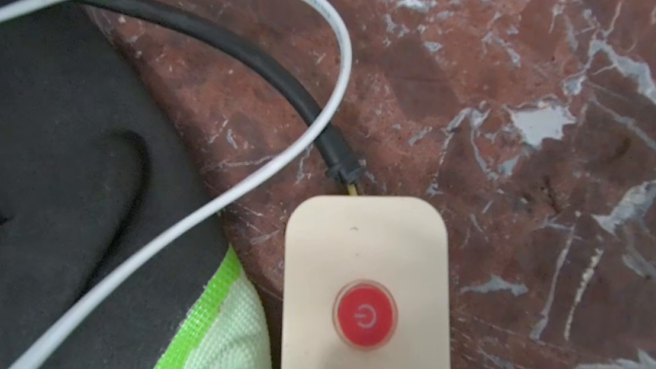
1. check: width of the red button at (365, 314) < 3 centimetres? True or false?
true
